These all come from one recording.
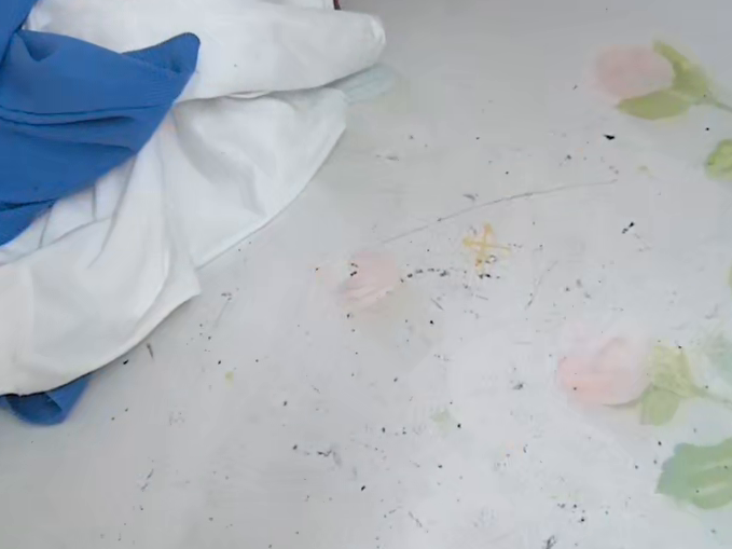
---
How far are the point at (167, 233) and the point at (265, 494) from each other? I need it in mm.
148

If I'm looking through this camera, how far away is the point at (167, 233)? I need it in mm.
405

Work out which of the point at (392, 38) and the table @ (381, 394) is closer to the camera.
table @ (381, 394)

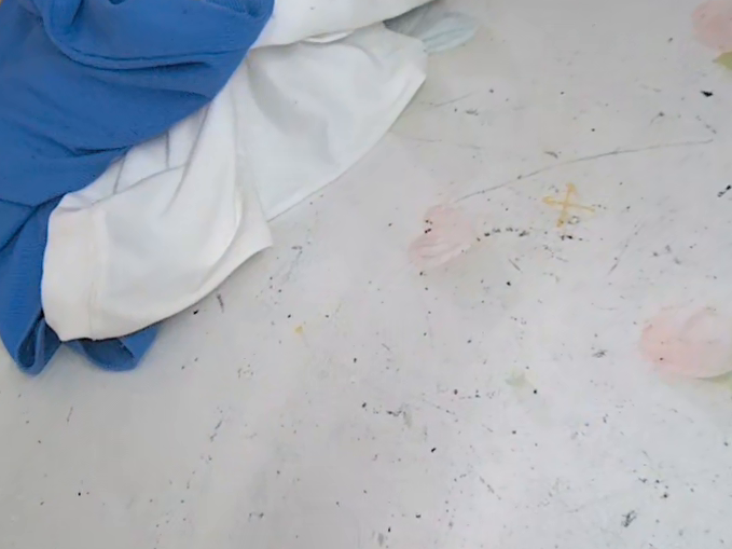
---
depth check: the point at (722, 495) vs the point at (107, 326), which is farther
point at (107, 326)

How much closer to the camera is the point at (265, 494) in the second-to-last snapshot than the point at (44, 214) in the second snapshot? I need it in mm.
66

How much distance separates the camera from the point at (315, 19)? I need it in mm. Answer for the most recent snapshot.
394

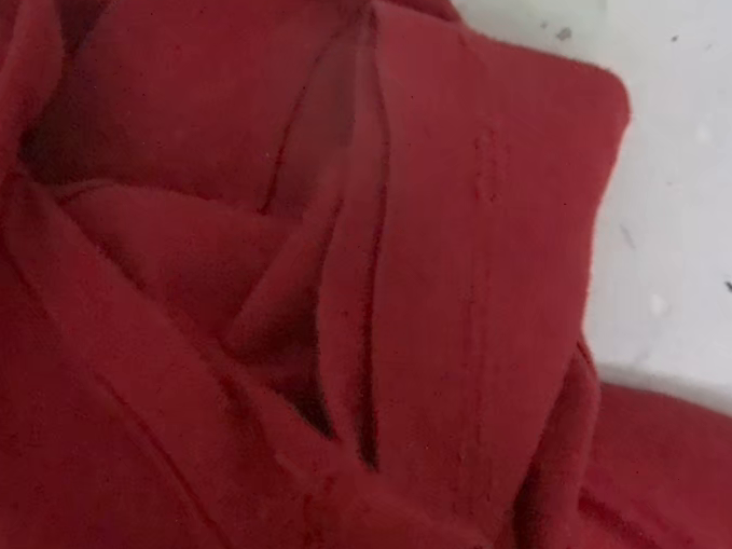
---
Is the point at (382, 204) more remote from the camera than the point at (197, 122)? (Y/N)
N

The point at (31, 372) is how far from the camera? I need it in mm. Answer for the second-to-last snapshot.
395

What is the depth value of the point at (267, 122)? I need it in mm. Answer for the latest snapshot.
152

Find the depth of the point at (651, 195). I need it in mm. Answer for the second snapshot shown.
360

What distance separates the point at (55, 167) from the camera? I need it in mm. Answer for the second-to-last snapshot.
407

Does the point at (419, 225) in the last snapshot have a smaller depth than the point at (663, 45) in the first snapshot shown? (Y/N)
Y

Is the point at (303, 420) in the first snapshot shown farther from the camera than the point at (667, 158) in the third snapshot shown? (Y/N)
Y

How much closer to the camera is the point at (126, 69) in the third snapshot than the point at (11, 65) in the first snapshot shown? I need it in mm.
246

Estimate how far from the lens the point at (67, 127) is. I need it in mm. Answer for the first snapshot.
391

